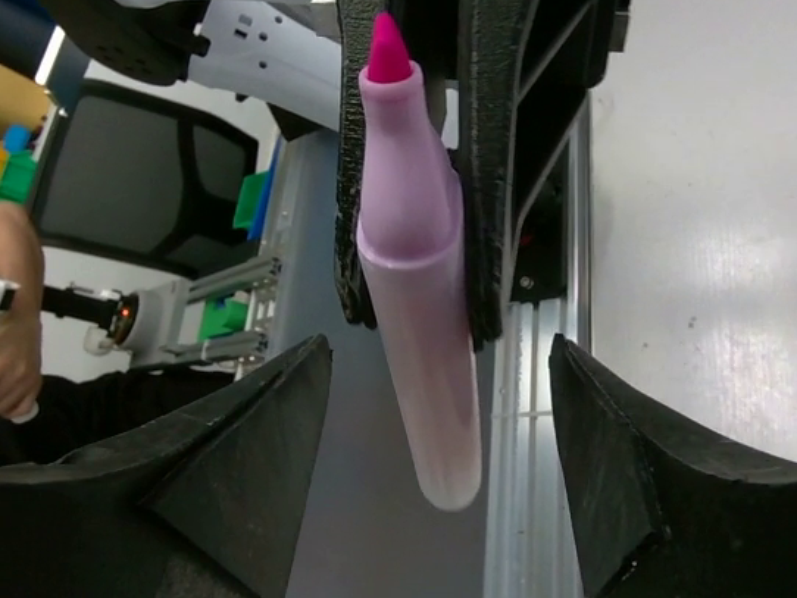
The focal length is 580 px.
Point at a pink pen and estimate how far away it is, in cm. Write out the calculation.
Pixel: (409, 237)
Edges: (363, 265), (462, 258)
Span in pixels = √((462 − 363)² + (265 − 258)²) = 99 px
Real span ≈ 1.3 cm
Distance from the camera = focal length × real span ÷ span in pixels = 580 × 1.3 ÷ 99 = 7.6 cm
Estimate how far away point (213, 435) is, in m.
0.084
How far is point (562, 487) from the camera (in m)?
0.475
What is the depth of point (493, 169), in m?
0.086
